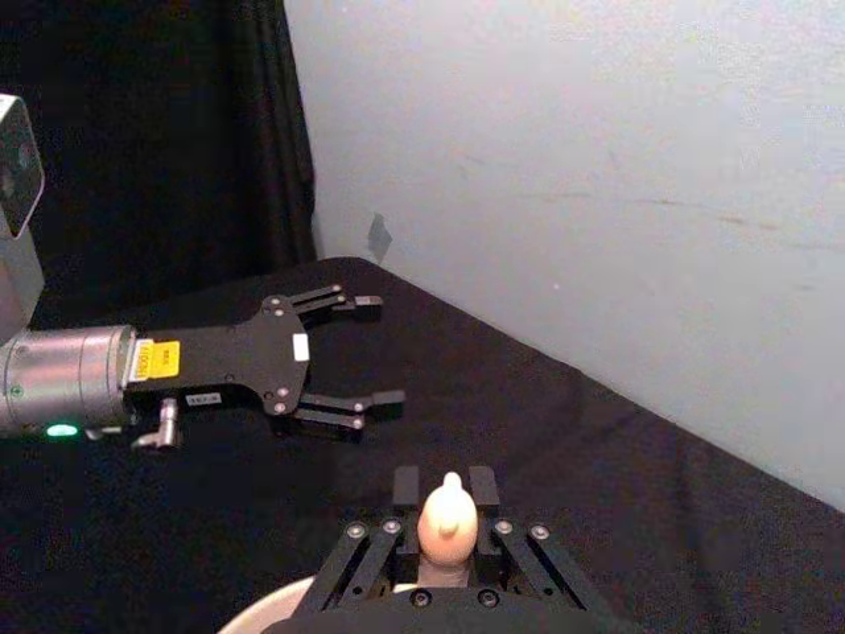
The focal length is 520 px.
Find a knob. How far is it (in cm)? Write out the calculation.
Location: (449, 517)
Endpoints: (421, 516), (477, 520)
Size in the image = √((477 - 421)² + (520 - 516)²) = 56 px
Physical size ≈ 1.4 cm
Distance from the camera = focal length · physical size / size in the image = 520 · 1.4 / 56 = 13.0 cm
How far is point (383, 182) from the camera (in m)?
0.713
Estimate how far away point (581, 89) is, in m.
0.419
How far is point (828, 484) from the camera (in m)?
0.351
